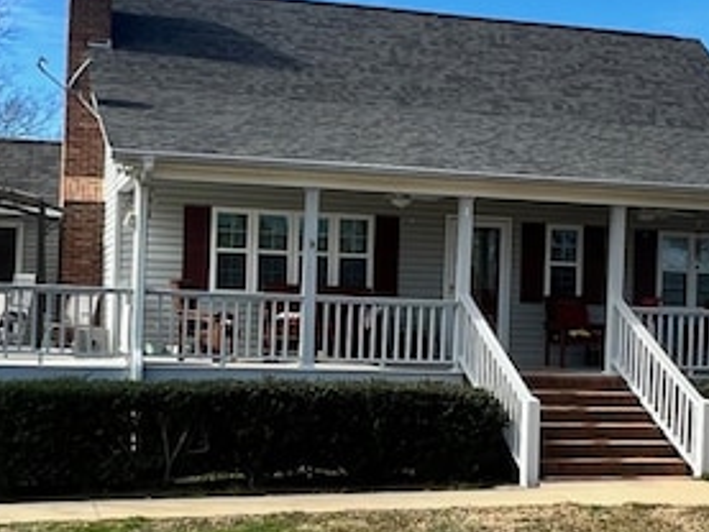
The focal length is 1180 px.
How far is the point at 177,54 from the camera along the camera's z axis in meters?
18.3

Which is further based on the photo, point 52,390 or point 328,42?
point 328,42

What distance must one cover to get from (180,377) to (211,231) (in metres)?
2.98

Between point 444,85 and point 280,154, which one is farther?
point 444,85

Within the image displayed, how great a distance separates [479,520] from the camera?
983 centimetres

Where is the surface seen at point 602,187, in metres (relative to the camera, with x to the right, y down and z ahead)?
(2.99, -0.94, 14.24)

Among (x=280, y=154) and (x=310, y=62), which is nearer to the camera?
(x=280, y=154)

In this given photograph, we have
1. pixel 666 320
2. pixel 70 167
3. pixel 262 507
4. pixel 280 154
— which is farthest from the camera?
pixel 70 167

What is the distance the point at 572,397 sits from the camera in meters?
14.0

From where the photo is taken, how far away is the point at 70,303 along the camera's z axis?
51.0 ft

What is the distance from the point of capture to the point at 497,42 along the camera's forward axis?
808 inches

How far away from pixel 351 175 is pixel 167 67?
5.42 m

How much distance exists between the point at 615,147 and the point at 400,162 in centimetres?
395

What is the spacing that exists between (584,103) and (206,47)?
6139 mm

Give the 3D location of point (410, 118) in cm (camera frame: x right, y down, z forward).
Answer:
(79, -207, 1668)

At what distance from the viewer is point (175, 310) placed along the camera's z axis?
557 inches

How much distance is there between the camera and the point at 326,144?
1445cm

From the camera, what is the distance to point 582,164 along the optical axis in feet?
48.9

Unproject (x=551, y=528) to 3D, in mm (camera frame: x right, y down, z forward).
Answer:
(1580, 2102, 9436)

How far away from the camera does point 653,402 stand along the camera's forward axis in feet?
45.5

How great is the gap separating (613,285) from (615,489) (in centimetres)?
362

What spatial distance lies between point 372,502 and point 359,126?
20.6 ft

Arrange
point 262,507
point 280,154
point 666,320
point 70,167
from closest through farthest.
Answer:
point 262,507 < point 280,154 < point 666,320 < point 70,167
